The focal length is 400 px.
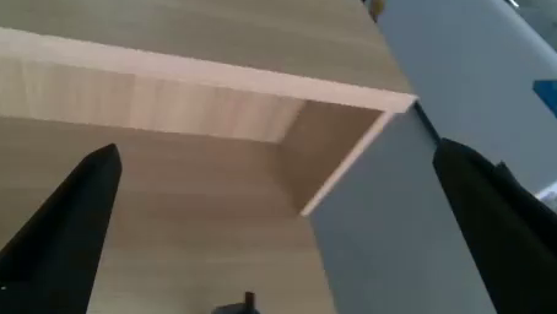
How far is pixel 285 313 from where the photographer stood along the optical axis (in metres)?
0.511

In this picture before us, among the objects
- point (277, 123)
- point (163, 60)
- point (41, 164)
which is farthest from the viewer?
point (277, 123)

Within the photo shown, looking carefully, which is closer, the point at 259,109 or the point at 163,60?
the point at 163,60

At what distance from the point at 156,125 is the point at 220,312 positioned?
0.336m

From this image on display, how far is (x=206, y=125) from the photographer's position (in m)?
0.639

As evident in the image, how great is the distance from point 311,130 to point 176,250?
272 millimetres

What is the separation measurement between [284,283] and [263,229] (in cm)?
8.4

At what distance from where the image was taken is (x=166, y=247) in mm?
495

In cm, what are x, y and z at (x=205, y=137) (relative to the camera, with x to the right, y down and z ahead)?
(-12.0, -3.1, 64.6)

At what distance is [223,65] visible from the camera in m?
0.334

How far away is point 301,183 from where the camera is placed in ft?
2.072

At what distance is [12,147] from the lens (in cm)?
48.8

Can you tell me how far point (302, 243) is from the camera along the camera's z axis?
23.48 inches

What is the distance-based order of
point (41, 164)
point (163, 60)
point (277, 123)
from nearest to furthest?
point (163, 60), point (41, 164), point (277, 123)

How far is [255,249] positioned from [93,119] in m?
0.303

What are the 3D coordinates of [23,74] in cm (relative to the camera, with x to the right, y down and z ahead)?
(-32.2, -10.6, 47.9)

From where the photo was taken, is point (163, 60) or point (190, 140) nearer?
point (163, 60)

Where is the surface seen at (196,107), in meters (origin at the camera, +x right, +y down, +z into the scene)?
(-0.124, -0.075, 0.599)

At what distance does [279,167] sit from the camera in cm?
67.6

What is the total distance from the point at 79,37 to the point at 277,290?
39.3 centimetres

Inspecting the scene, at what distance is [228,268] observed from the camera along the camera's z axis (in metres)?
0.517

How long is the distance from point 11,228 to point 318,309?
0.399 m

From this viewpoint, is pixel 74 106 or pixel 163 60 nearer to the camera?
pixel 163 60
